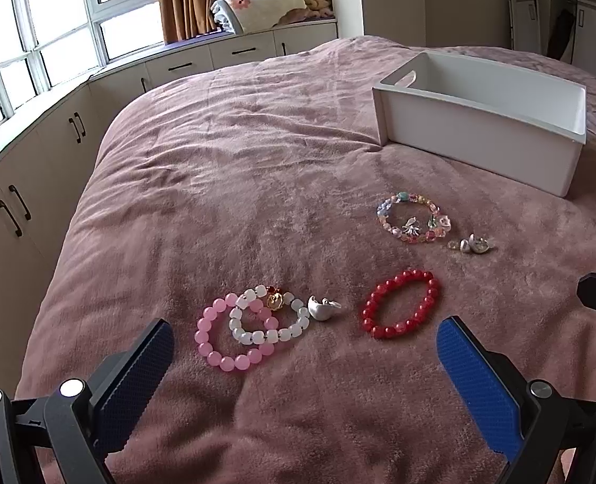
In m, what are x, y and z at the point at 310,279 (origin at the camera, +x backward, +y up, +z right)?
(-0.292, -0.033, 0.011)

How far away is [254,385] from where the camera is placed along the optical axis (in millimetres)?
225

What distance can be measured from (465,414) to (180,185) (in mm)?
410

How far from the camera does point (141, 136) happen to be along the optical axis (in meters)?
0.56

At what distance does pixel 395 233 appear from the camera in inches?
12.46

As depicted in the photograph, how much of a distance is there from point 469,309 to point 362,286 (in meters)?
0.10

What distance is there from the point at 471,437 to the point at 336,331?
135 millimetres

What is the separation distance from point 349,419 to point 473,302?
5.62 inches

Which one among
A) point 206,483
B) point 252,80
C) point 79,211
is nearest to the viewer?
point 206,483

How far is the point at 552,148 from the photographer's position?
275 millimetres

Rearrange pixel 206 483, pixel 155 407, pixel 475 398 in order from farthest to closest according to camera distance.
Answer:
pixel 155 407 → pixel 206 483 → pixel 475 398

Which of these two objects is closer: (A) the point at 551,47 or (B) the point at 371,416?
(B) the point at 371,416

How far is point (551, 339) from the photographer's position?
0.664ft

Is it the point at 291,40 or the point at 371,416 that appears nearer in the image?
the point at 371,416

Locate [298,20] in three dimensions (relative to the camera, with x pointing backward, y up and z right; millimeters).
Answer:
(-1503, 1224, -2)

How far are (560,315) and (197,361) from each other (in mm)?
315

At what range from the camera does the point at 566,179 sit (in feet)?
0.94

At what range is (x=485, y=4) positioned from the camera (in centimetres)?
138.6

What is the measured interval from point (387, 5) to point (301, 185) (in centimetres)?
145.0

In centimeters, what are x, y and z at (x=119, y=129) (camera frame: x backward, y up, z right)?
(-64.3, 25.7, -41.6)

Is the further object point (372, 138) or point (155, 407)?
point (372, 138)

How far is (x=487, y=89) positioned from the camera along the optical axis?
421 mm

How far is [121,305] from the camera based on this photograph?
27.6 centimetres
